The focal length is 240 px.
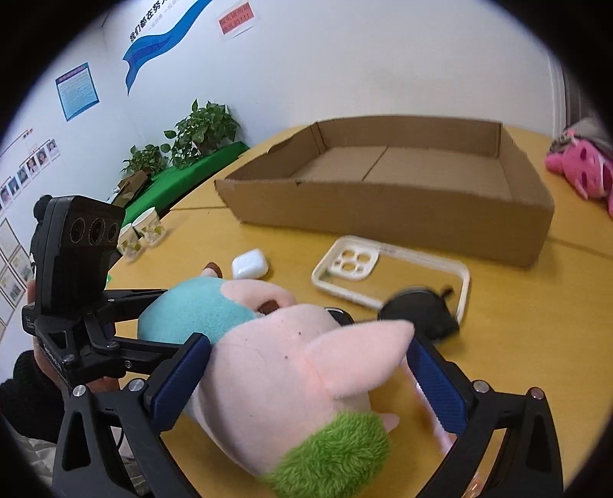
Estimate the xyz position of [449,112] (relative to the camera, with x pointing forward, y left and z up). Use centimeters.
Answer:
(68.6, -57.5, 62.1)

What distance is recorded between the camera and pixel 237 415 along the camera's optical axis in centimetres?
7.8

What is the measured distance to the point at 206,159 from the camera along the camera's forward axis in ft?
3.696

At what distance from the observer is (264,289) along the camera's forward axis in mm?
133

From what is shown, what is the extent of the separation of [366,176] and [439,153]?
0.183 metres

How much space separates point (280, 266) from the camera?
0.253 meters

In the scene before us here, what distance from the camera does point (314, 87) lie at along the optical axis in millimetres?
864

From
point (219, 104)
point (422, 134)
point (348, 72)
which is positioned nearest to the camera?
point (422, 134)

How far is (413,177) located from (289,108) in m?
0.980

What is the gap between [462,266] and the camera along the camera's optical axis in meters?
0.182

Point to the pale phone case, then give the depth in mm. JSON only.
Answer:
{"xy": [391, 272], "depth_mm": 203}

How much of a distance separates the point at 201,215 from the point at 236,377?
0.433 meters

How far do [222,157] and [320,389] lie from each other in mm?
1365

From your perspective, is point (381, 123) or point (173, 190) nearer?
point (381, 123)

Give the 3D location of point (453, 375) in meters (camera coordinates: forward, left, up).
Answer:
(0.067, -0.053, -0.041)

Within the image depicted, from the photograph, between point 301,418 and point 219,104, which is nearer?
point 301,418

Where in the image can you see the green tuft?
[337,448]

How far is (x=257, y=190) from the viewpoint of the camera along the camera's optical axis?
279mm

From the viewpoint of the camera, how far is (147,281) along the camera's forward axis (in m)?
0.320
